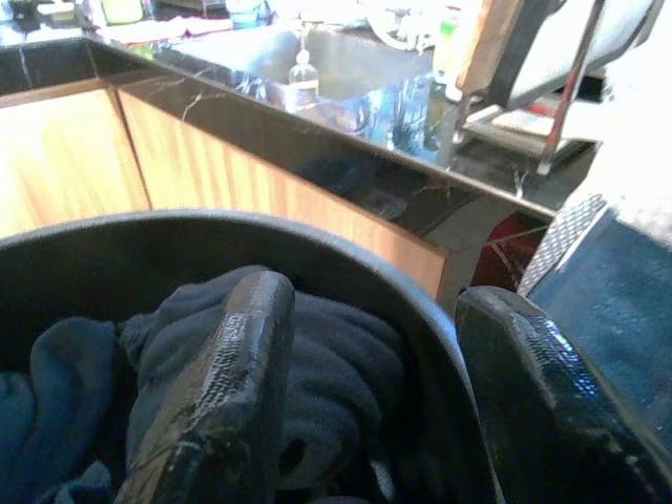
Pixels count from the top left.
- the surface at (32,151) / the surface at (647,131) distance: 121.4 cm
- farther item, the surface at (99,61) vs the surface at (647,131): The surface at (99,61)
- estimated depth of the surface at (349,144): 56.5 cm
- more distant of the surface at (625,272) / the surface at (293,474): The surface at (625,272)
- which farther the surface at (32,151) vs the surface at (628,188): The surface at (32,151)
